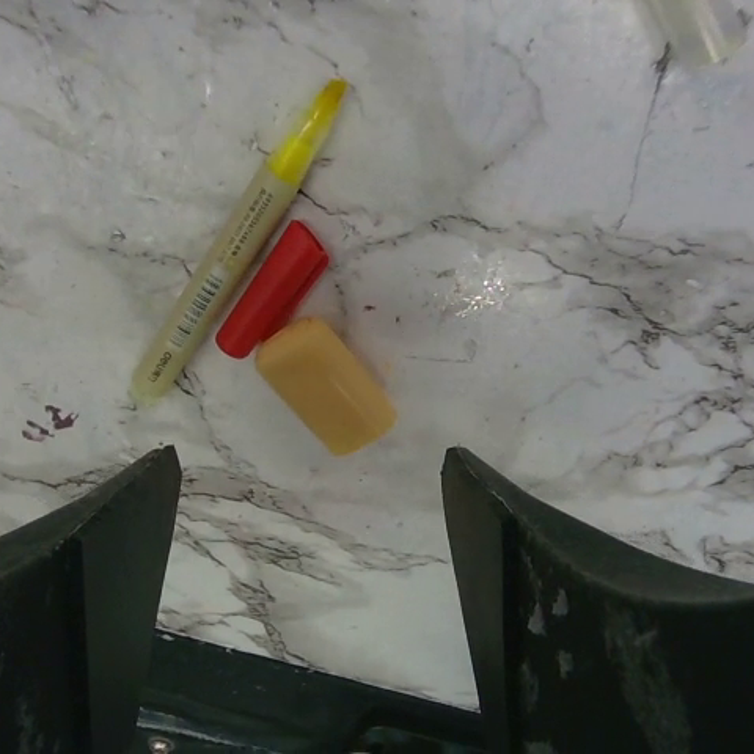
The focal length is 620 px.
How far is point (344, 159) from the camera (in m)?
0.15
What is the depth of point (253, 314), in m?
0.17
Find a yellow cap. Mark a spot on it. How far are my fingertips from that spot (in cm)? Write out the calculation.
Where the fingertips would meet: at (308, 462), depth ≈ 14.9 cm
Yellow cap: at (294, 156), depth ≈ 14.6 cm
Ahead = object depth - fingertip depth = 14.6 - 14.9 = -0.3 cm
Right of the fingertips ≈ -0.3 cm
Down from the fingertips ≈ -7.3 cm
Straight-line distance = √(ahead² + right² + down²) = √((-0.3)² + (-0.3)² + (-7.3)²) = 7.3 cm
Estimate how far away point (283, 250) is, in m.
0.16
